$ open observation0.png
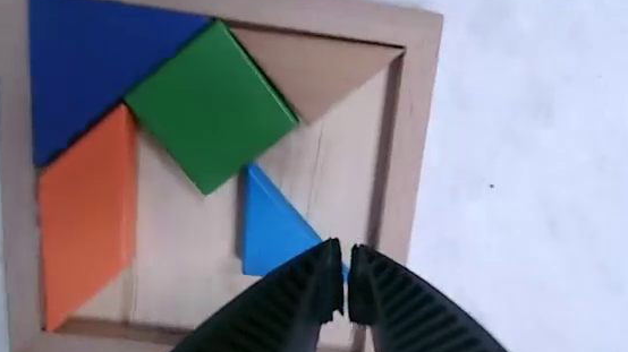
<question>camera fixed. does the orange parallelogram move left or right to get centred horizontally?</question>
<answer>right</answer>
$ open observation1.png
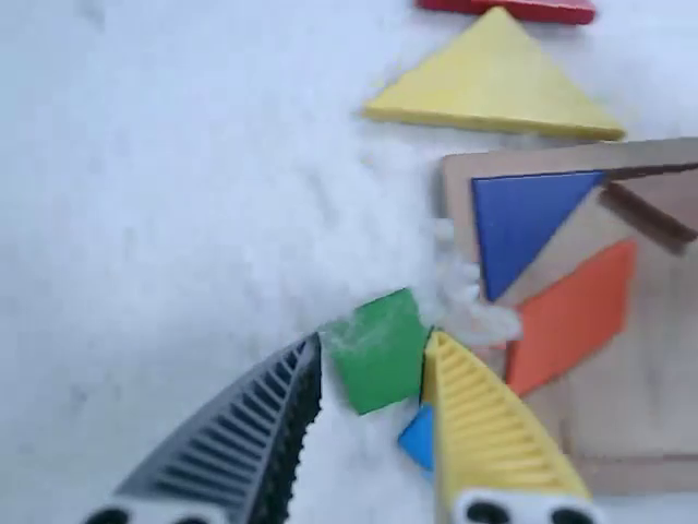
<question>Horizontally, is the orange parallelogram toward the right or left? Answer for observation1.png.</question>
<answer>right</answer>
